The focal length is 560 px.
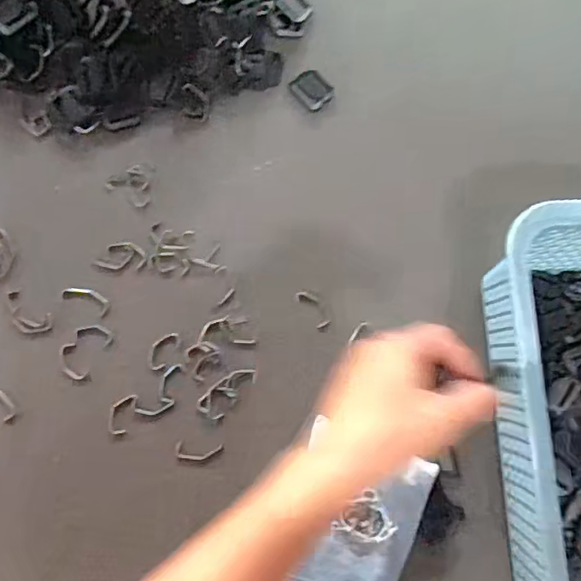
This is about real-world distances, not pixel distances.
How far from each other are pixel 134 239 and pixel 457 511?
1.271ft

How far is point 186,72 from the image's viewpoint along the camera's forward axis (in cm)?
53.5

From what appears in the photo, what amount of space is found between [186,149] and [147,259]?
0.112 m

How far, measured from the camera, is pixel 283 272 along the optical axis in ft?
1.717

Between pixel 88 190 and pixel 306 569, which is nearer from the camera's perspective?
pixel 306 569

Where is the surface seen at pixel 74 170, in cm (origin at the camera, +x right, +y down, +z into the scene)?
(-19.9, -11.1, 51.4)

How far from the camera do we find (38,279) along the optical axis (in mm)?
493

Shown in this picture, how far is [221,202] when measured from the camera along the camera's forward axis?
0.520 metres

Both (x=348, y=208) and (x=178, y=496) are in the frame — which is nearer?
(x=178, y=496)

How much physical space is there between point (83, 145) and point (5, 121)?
0.073 m

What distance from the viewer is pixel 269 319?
1.686 feet

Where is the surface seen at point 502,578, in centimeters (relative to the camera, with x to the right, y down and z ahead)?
(19.3, 26.2, 50.7)

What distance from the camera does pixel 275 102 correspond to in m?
0.544

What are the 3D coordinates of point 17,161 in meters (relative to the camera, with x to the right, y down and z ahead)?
(-0.250, -0.118, 0.510)

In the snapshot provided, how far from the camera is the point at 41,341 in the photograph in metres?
0.482

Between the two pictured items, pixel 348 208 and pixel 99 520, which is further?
pixel 348 208

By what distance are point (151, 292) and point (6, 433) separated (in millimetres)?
168

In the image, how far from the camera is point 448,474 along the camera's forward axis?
516 millimetres

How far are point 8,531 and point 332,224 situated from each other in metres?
0.389

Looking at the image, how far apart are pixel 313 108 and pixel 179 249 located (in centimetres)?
19.3

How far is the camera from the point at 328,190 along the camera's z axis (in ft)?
1.775
